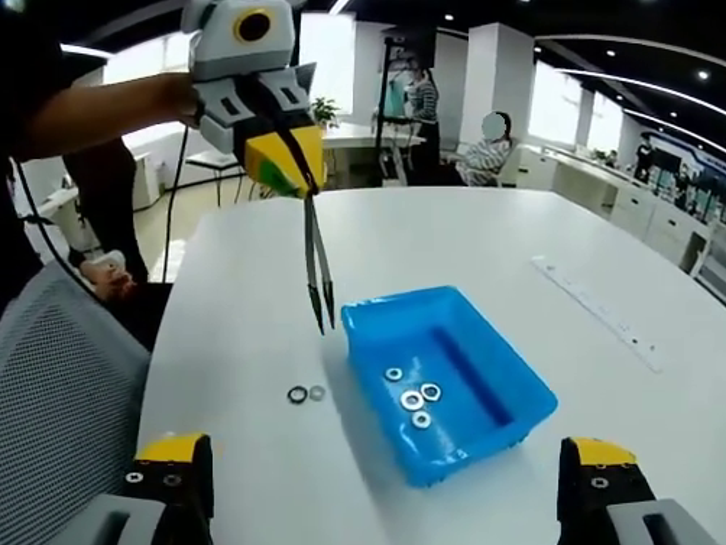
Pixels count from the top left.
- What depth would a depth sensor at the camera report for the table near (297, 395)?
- approx. 249 millimetres
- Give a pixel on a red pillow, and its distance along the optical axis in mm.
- The camera can't see the red pillow from here.
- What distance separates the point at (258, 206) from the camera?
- approx. 696 millimetres
